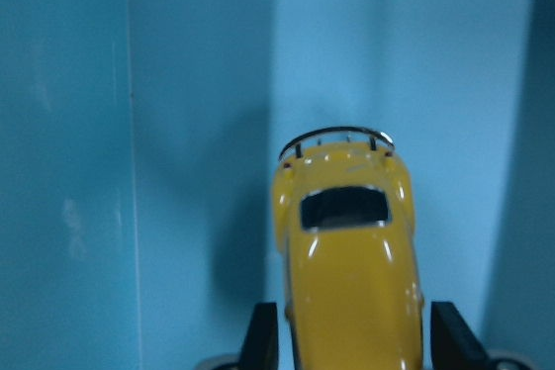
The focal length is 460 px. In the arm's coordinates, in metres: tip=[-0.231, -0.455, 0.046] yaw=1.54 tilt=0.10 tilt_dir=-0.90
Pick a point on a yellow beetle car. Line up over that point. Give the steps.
Yellow beetle car: pixel (343, 214)
Where the gripper would land: (352, 327)
Offset right in the picture: about -0.002 m
Offset up in the picture: about 0.048 m
Picture right, in the arm's axes = (cos(yaw), sin(yaw)) = (cos(1.54), sin(1.54)) = (0.031, 1.000)
Picture up, in the arm's axes = (-sin(yaw), cos(yaw)) = (-1.000, 0.031)
Move = offset right * picture right + offset up * picture up = -0.002 * (0.031, 1.000) + 0.048 * (-1.000, 0.031) = (-0.048, -0.001) m
New position = tip + move = (-0.231, -0.455) + (-0.048, -0.001) = (-0.279, -0.456) m
Length of the move = sqrt((-0.048)^2 + (-0.001)^2) = 0.048 m
Lined up before moving (within 0.02 m)? 0.048 >= 0.02, so no
